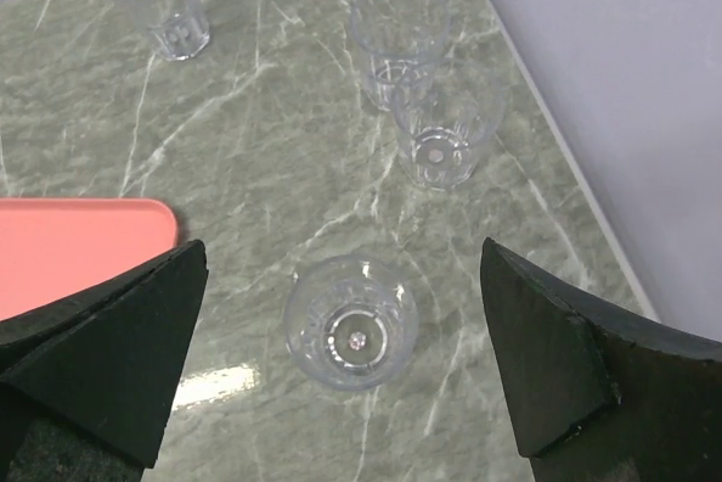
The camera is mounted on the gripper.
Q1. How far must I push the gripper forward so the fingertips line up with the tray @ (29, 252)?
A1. 0.147 meters

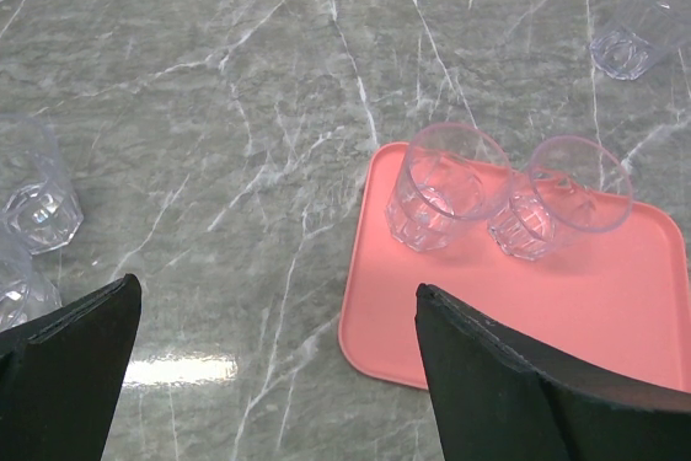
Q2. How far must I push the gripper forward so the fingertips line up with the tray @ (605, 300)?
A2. 0.149 meters

